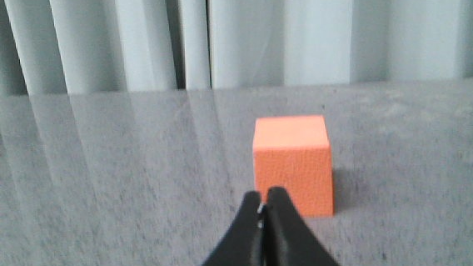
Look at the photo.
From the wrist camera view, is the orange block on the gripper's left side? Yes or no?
no
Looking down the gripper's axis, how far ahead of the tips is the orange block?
18.2 centimeters
